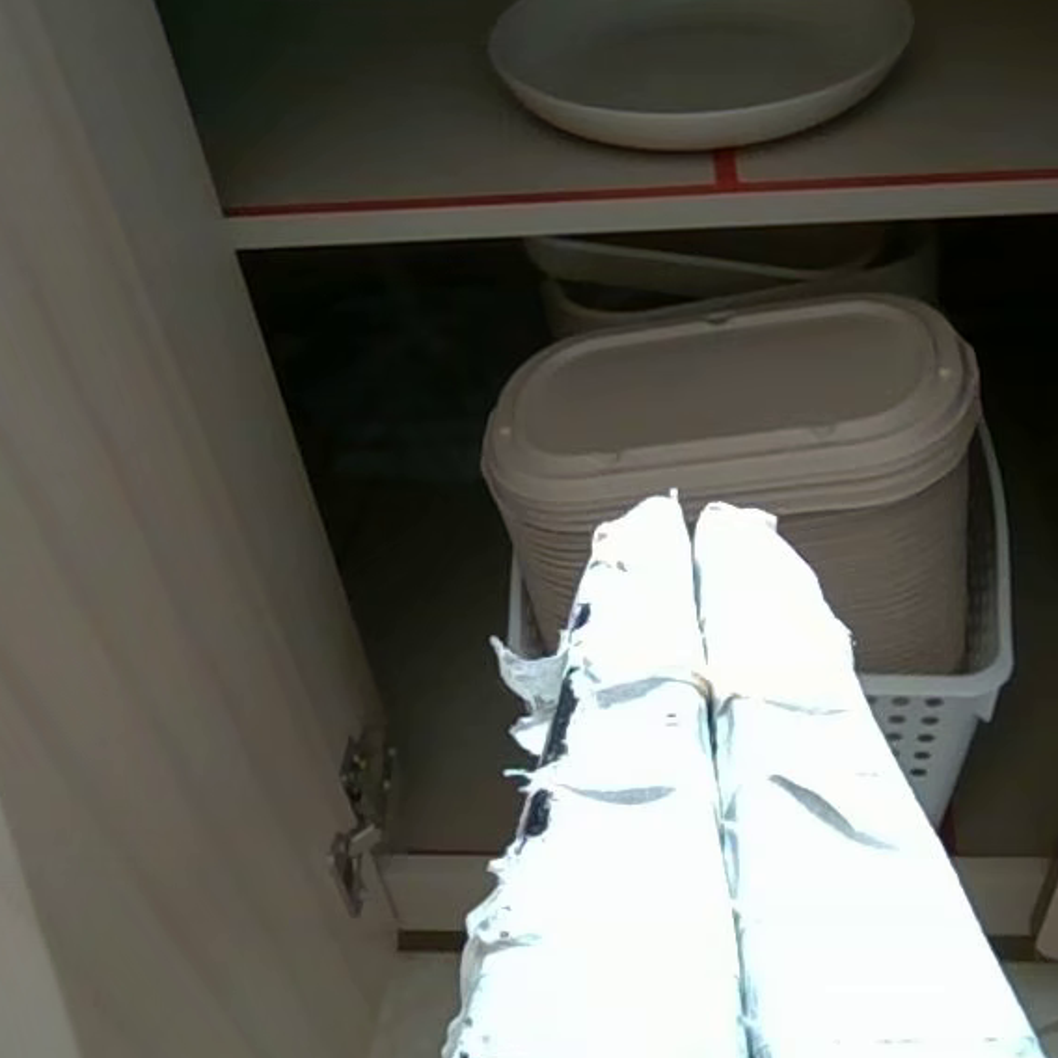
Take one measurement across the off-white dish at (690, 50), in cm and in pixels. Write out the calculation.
Actual span ≈ 19.6 cm
Edges: (488, 50), (902, 50)
Apparent span = 902 − 488 = 414 px
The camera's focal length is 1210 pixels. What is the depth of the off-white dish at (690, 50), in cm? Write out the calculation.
Depth = focal length × actual span ÷ apparent span = 1210 × 19.6 ÷ 414 = 57.3 cm
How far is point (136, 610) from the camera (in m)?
0.448
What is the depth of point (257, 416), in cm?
56.1
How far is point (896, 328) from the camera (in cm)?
58.3
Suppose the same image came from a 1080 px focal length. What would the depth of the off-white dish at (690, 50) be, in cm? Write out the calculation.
Depth = focal length × actual span ÷ apparent span = 1080 × 19.6 ÷ 414 = 51.1 cm
